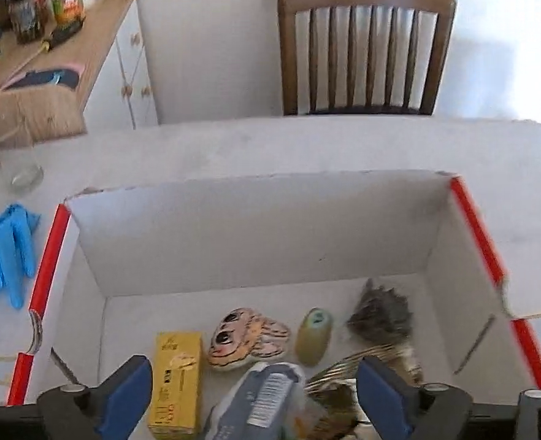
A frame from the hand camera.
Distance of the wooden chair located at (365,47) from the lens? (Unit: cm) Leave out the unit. 111.2
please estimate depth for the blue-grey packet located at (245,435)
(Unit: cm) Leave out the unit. 22.9
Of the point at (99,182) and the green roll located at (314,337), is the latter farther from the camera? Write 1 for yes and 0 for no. 0
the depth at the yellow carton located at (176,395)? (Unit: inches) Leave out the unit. 10.7
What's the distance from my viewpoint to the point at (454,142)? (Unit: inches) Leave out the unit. 20.7
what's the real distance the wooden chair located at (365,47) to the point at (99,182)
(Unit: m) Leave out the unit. 0.864
